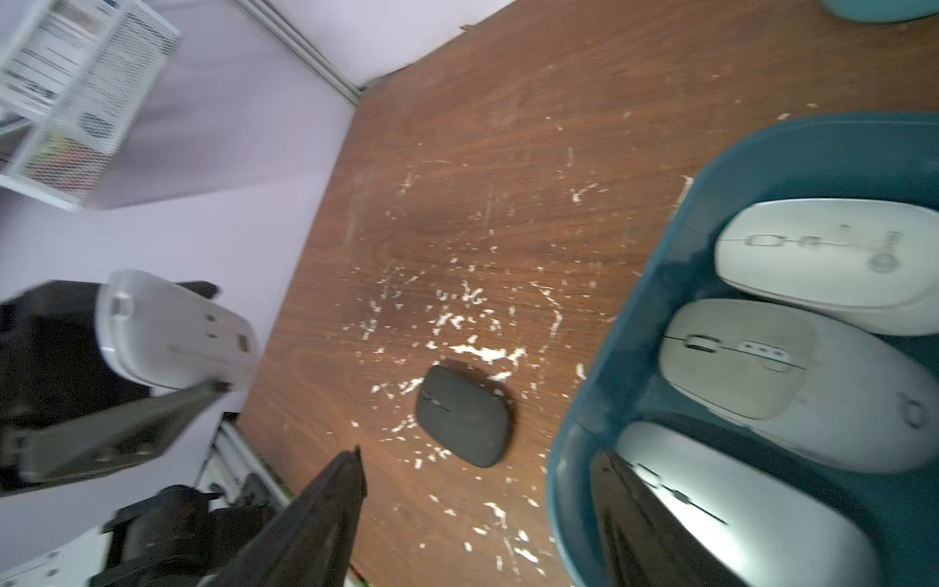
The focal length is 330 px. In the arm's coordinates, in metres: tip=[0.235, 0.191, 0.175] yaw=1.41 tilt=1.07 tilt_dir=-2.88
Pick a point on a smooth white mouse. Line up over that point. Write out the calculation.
Smooth white mouse: pixel (787, 372)
Going straight down, the gripper lands at: (627, 469)
Gap right in the picture ≈ 0.088 m
Gap up in the picture ≈ 0.040 m
Picture right, in the arm's axes = (cos(yaw), sin(yaw)) = (cos(1.41), sin(1.41)) = (0.160, 0.987)
Picture up, in the arm's axes = (-sin(yaw), cos(yaw)) = (-0.987, 0.160)
Move = gap right · picture right + gap up · picture up = 0.088 · (0.160, 0.987) + 0.040 · (-0.987, 0.160) = (-0.025, 0.093) m
Goal = tip + move = (0.235, 0.191) + (-0.025, 0.093) = (0.210, 0.284) m
Distance to move = √((-0.025)² + 0.093²) = 0.096 m
Lined up to begin with (within 0.02 m)? 0.096 ≥ 0.02, so no
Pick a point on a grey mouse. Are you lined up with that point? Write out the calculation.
Grey mouse: pixel (461, 414)
Going straight down, the gripper lands at: (627, 469)
Gap right in the picture ≈ -0.121 m
Gap up in the picture ≈ 0.037 m
Picture right, in the arm's axes = (cos(yaw), sin(yaw)) = (cos(1.41), sin(1.41)) = (0.160, 0.987)
Picture up, in the arm's axes = (-sin(yaw), cos(yaw)) = (-0.987, 0.160)
Move = gap right · picture right + gap up · picture up = -0.121 · (0.160, 0.987) + 0.037 · (-0.987, 0.160) = (-0.056, -0.114) m
Goal = tip + move = (0.235, 0.191) + (-0.056, -0.114) = (0.179, 0.077) m
Distance to move = √((-0.056)² + (-0.114)²) = 0.127 m
Lined up (within 0.02 m)? 0.127 ≥ 0.02, so no
